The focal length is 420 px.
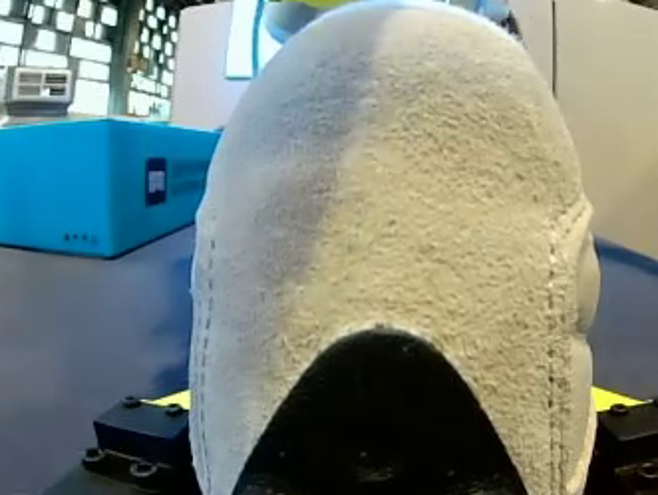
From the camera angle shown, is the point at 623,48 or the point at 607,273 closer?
the point at 607,273

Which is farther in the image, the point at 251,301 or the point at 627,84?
the point at 627,84

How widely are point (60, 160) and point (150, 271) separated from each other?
164 millimetres

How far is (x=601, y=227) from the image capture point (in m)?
1.937

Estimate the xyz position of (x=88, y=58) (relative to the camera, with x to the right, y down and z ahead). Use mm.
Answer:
(-3962, -2831, 5413)

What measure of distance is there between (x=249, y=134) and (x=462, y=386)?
0.049m

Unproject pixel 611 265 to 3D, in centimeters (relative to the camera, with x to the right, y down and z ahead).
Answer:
(31.5, 2.5, 39.8)

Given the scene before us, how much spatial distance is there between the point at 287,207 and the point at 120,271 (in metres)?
0.354

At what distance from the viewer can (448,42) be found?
5.6 centimetres

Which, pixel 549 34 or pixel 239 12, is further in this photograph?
pixel 549 34

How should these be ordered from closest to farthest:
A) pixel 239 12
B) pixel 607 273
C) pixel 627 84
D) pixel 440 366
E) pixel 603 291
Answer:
pixel 440 366 < pixel 603 291 < pixel 607 273 < pixel 239 12 < pixel 627 84

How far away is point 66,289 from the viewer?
0.978ft

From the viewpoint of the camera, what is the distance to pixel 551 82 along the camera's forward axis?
1.843 meters

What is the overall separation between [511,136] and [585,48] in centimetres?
238.9

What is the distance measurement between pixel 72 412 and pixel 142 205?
33.8 cm

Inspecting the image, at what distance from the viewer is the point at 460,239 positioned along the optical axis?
5.5cm

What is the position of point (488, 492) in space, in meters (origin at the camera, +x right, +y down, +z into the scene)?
(0.019, 0.032, 0.044)

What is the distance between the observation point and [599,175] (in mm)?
1887

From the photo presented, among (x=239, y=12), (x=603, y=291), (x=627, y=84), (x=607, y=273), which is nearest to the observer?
(x=603, y=291)

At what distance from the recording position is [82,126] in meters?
0.363

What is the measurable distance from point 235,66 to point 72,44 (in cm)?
547.8

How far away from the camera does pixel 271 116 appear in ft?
0.208

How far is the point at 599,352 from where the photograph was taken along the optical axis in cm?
20.6
